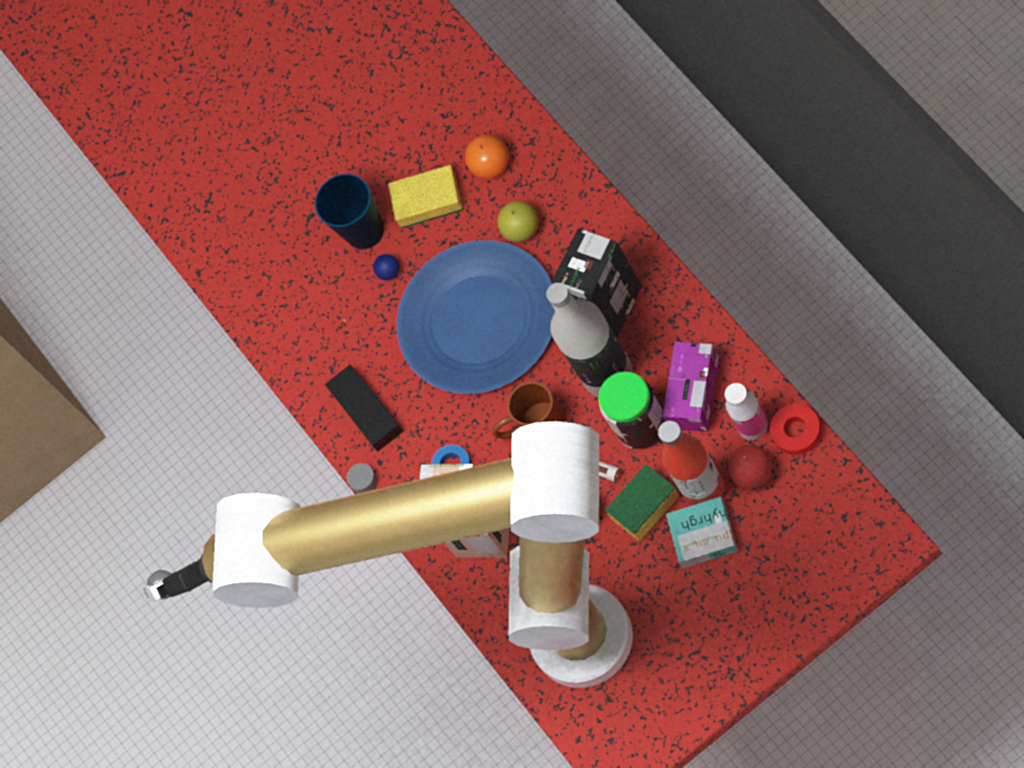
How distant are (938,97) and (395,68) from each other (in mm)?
1057

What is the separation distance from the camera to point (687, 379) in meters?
4.786

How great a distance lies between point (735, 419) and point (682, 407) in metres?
0.090

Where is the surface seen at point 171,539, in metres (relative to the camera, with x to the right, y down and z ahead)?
(-0.583, 0.266, 5.778)

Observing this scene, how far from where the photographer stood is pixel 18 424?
223.48 inches

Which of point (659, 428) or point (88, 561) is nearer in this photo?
point (659, 428)

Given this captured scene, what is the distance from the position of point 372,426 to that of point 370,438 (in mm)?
19

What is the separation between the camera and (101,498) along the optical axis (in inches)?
229.96

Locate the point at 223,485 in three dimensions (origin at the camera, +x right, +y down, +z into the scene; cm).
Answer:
(-49.5, 17.4, 579.0)

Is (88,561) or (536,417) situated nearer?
(536,417)

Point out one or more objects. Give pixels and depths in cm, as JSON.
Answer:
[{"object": "sponge", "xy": [426, 196], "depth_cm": 502.4}, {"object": "ball", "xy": [386, 267], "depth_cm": 499.4}]

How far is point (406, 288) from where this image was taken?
4.997 meters

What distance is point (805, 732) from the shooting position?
5367mm

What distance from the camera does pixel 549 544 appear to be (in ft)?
13.900

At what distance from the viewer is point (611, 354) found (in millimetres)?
4764

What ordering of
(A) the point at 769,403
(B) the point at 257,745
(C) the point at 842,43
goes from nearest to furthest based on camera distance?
(C) the point at 842,43 < (A) the point at 769,403 < (B) the point at 257,745

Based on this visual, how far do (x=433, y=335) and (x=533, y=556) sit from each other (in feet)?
2.429

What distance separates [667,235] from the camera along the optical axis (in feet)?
18.858
